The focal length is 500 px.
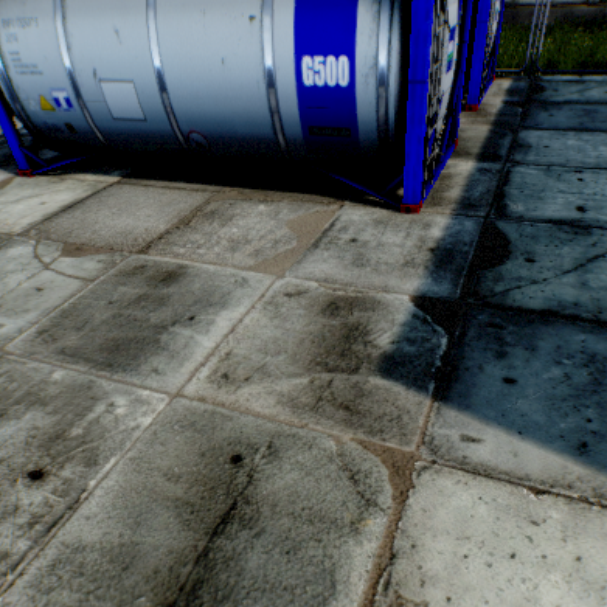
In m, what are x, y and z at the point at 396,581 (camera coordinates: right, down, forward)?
(0.51, 1.52, 2.53)

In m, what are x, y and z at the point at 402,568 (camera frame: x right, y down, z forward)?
(0.55, 1.48, 2.59)

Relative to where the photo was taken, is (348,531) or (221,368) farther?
(221,368)

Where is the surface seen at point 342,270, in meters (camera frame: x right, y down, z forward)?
(0.43, -0.32, 5.44)

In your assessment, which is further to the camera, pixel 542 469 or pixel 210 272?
pixel 210 272

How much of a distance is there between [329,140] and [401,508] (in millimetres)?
4989

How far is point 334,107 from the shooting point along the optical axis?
6.30m

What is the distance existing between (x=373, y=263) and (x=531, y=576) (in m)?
3.61

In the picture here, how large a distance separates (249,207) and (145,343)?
10.3 feet

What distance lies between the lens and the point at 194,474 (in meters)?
3.27

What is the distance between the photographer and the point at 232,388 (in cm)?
397

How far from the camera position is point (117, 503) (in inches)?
123

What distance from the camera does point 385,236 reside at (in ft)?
19.8

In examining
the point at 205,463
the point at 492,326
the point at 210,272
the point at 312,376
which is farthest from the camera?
the point at 210,272

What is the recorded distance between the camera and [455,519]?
9.24 feet

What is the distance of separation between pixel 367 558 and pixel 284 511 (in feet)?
1.92

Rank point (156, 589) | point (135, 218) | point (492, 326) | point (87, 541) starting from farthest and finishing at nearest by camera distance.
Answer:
point (135, 218) > point (492, 326) > point (87, 541) > point (156, 589)

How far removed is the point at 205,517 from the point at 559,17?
21648 mm

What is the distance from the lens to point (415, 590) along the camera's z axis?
2.48 meters

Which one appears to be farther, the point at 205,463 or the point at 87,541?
the point at 205,463

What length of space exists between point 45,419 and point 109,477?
909 mm

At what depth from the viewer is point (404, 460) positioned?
10.6ft

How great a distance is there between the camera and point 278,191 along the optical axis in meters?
7.56
